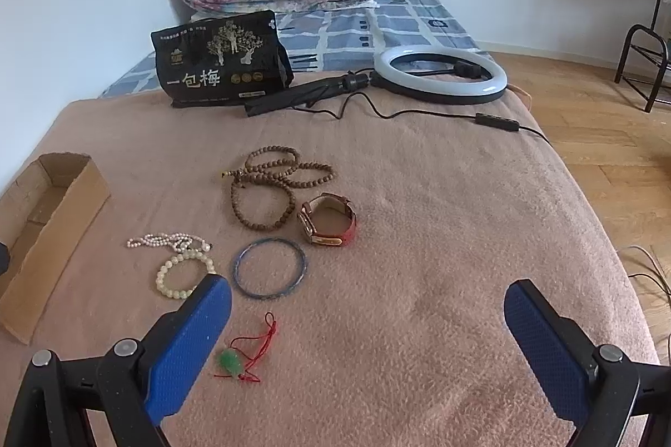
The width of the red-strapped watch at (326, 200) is 6cm.
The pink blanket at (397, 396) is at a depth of 22cm.
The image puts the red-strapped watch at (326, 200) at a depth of 36cm.
